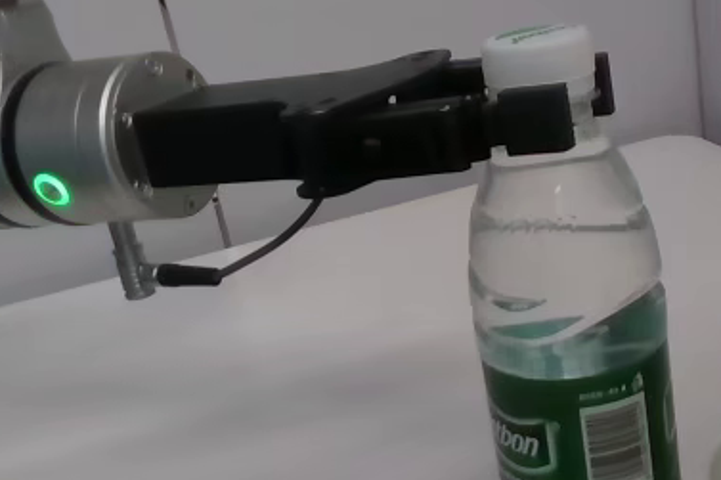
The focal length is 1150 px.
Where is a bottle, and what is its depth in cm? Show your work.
Position in the image: (563, 247)
Endpoints: (476, 328), (664, 304)
Span in the image = √((664 - 476)² + (328 - 304)²) = 190 px
Physical span ≈ 6.0 cm
Depth = focal length × physical span / span in the image = 1150 × 6.0 / 190 = 36.3 cm
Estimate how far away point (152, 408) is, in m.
0.589
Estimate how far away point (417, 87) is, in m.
0.349
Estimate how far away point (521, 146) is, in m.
0.335
